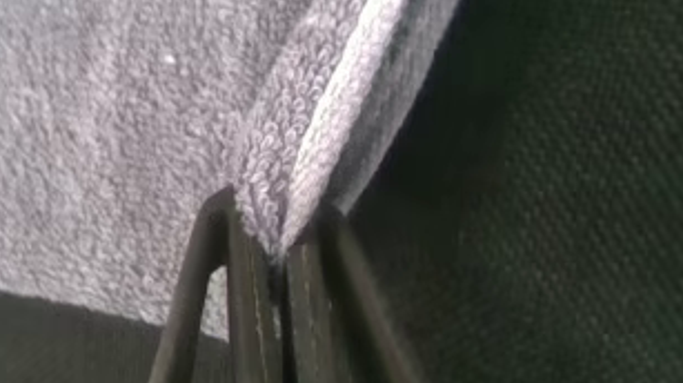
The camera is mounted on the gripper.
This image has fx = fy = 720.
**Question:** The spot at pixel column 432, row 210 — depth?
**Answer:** approx. 136 mm

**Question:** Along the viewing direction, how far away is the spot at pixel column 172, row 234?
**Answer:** approx. 144 mm

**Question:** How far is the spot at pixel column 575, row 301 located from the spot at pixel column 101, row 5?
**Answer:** approx. 104 mm

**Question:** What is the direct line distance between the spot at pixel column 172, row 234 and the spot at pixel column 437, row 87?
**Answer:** approx. 58 mm

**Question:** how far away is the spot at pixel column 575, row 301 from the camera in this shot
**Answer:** approx. 133 mm

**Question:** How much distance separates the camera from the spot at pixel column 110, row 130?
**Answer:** approx. 143 mm

